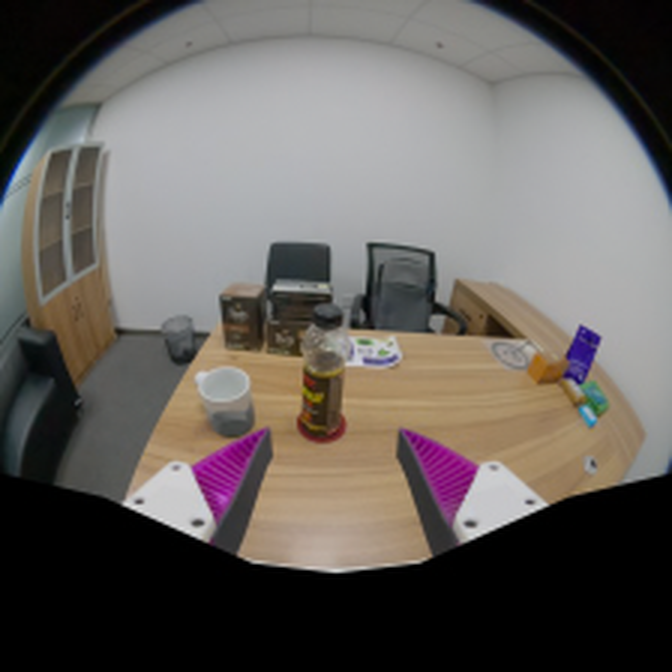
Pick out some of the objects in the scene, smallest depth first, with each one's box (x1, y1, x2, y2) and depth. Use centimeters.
1. plastic bottle: [297, 303, 351, 441]; 34.1 cm
2. white mug: [195, 366, 255, 438]; 45.4 cm
3. orange box: [528, 354, 567, 384]; 58.0 cm
4. brown box: [219, 282, 267, 351]; 58.5 cm
5. brown box: [267, 321, 312, 357]; 62.0 cm
6. black office chair: [351, 243, 468, 336]; 134.8 cm
7. wooden cabinet: [444, 279, 516, 339]; 140.2 cm
8. black office chair: [264, 243, 330, 297]; 151.8 cm
9. mesh trash can: [162, 315, 195, 363]; 163.0 cm

